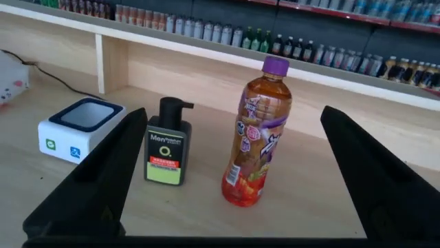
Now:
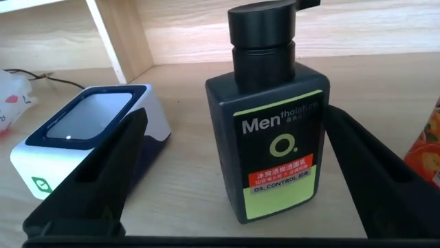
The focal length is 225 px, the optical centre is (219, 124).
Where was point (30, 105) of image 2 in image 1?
[26, 89]
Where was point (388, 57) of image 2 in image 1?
hidden
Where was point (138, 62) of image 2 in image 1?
[117, 81]
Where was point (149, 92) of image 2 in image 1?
[124, 111]
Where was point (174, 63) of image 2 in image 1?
[143, 89]
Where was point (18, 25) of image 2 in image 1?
[23, 18]
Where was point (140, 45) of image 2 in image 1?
[122, 69]
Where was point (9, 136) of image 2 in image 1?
[8, 108]
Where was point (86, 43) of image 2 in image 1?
[79, 52]
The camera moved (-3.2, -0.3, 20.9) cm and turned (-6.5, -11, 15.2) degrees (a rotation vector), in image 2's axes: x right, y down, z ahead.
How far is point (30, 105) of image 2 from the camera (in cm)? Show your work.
Same point in image 1: (26, 89)
Lens distortion: small
Corrected for the turn = (26, 89) rotated by (6.5, 11, -15.2) degrees = (84, 110)
Parallax in x = 84 - 30 = 54 px
Pixels from centre = 84 - 219 = -135 px
Depth = (focal length * move right - pixels from centre * move ahead) / parallax = (225 * (-3.2) - (-135) * 20.9) / 54 = (-720 - (-2821.5)) / 54 = 2101.5 / 54 = 38.9 cm
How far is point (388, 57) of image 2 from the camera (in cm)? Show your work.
Same point in image 1: hidden, so can't triangulate
Depth ~ 34.4 cm
